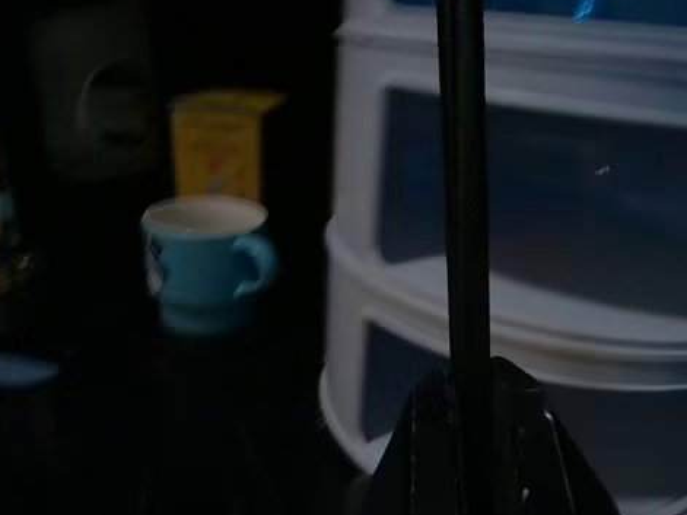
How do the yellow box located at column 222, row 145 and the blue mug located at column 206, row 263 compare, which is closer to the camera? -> blue mug
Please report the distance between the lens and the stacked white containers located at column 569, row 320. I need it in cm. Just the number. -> 25.6
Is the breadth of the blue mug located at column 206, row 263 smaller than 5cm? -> Nope.
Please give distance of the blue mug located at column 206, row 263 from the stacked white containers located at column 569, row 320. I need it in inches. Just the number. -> 10.1
